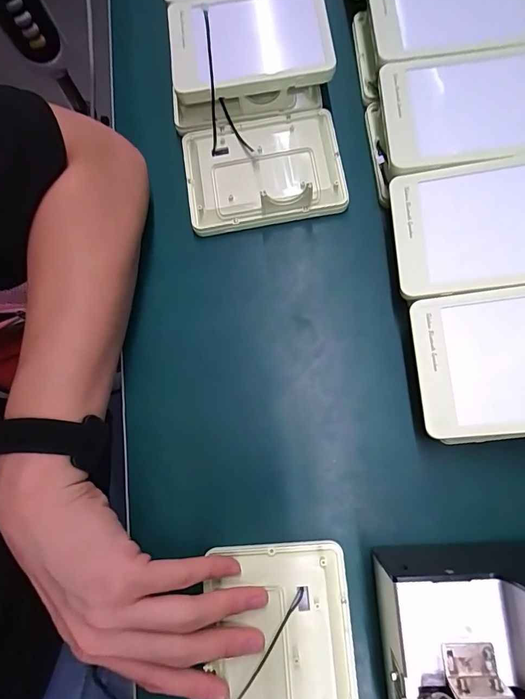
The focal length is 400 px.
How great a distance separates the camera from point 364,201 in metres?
0.36

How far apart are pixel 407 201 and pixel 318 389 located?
15.7 centimetres

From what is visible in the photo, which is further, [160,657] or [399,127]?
[399,127]

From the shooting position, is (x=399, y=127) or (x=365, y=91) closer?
(x=399, y=127)

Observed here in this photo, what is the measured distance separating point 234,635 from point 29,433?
181 millimetres

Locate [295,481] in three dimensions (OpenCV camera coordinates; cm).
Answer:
(2.5, 10.0, 29.6)

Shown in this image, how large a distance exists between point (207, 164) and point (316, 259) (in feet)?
0.41

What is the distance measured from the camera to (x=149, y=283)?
13.22 inches

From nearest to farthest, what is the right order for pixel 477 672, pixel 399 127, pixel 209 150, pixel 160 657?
pixel 477 672
pixel 160 657
pixel 399 127
pixel 209 150

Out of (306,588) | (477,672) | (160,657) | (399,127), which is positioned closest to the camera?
(477,672)

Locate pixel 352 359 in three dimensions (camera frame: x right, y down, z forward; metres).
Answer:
(0.071, 0.008, 0.316)

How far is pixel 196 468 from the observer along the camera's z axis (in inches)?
11.82

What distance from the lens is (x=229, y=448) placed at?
0.30m

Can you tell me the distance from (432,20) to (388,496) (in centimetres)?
40.6

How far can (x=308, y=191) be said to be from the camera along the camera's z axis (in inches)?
12.98

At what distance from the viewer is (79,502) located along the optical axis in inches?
9.53

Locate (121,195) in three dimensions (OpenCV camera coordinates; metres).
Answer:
(-0.103, -0.112, 0.308)

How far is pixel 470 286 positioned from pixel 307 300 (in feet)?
0.39

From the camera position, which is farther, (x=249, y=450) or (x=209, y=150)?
(x=209, y=150)

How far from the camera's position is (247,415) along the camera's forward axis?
30.8 centimetres

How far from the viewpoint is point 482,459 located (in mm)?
286

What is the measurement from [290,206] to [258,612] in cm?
30.6

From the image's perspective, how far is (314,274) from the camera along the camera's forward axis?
0.34m
